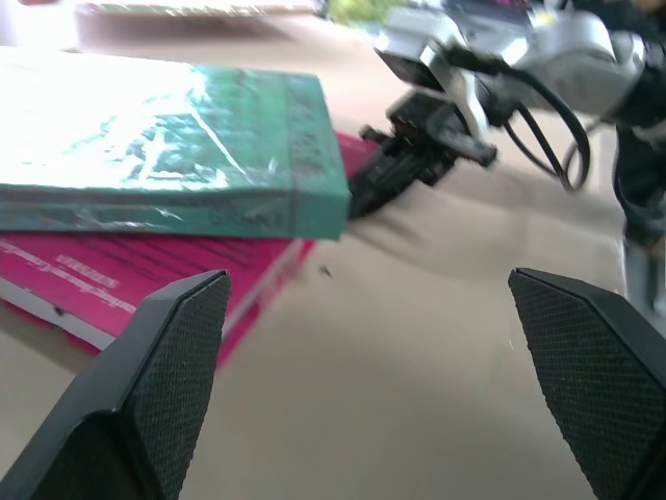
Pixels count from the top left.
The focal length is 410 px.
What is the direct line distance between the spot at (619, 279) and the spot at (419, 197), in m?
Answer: Approximately 0.14 m.
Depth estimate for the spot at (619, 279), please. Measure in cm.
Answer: It's roughly 26 cm from the lens.
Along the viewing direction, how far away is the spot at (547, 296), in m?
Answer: It's about 0.08 m away.
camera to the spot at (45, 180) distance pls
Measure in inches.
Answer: 7 in, roughly.
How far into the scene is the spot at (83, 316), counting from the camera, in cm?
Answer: Around 15 cm.
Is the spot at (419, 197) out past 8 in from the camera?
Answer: Yes.
